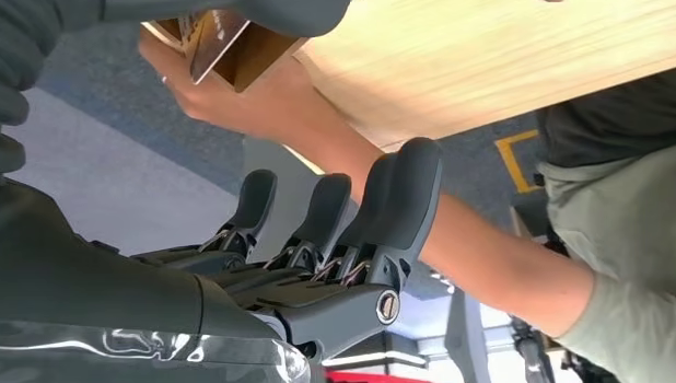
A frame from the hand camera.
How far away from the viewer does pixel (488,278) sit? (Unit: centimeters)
51.1 centimeters

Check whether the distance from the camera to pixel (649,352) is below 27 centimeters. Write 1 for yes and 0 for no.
0

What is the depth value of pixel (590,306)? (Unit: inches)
20.7 inches

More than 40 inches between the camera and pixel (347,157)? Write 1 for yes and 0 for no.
0

